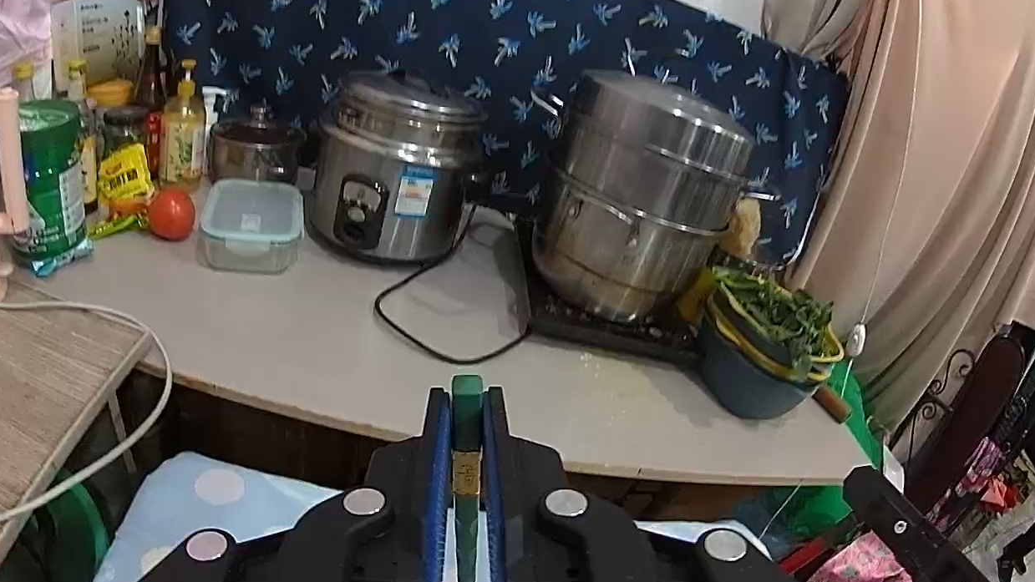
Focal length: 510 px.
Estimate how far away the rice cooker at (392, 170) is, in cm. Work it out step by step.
Physical size ≈ 22.3 cm
Edges: (318, 156), (467, 186)
Apparent size = √((467 − 318)² + (186 − 156)²) = 152 px
Depth = focal length × physical size / apparent size = 510 × 22.3 / 152 = 74.8 cm
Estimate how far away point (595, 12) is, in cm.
83.2
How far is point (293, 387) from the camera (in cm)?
50.6
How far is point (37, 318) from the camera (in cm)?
41.6
